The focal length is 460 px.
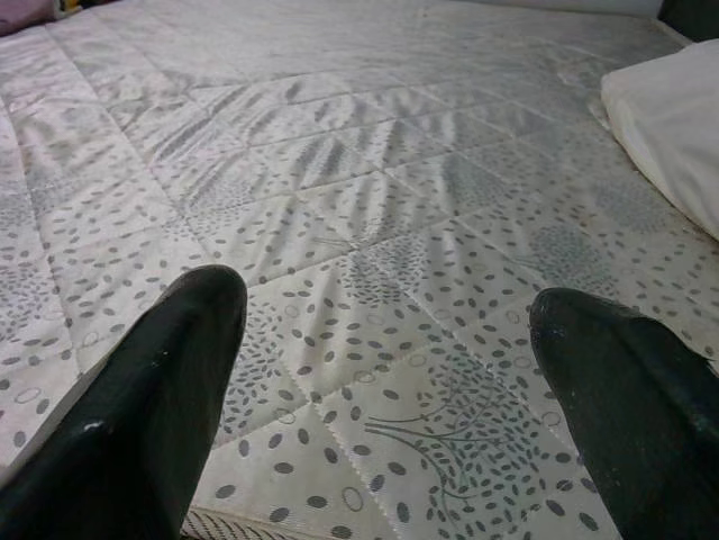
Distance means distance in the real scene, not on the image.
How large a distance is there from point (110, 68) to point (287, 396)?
0.620 meters

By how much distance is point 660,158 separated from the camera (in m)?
0.454

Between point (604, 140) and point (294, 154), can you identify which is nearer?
point (294, 154)

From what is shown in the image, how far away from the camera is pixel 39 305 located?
28.9cm

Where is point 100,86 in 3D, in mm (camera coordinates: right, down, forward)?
(-338, -237, 590)

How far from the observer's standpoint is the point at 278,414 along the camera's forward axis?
23.8 cm

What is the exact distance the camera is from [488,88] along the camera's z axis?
2.211 feet

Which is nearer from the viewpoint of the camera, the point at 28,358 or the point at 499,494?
the point at 499,494

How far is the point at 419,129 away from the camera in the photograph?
1.753ft

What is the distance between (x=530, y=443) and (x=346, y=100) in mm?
485

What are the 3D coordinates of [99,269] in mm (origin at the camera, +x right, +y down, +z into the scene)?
(-183, 0, 318)

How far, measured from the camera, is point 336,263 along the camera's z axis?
1.103 ft

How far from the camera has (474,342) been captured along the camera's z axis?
285 mm

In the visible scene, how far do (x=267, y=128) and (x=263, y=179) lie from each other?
115 mm

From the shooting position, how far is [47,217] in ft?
1.186

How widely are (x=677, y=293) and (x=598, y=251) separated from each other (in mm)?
63

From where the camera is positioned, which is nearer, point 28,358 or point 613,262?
point 28,358

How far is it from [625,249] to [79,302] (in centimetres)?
40.9

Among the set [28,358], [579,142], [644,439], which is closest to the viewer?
[644,439]

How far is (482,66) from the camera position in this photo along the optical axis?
2.476 feet

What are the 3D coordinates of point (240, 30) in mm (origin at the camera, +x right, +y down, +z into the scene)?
(-221, -435, 832)

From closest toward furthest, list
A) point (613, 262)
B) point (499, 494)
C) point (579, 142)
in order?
point (499, 494), point (613, 262), point (579, 142)

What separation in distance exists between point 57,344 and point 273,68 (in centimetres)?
53.8
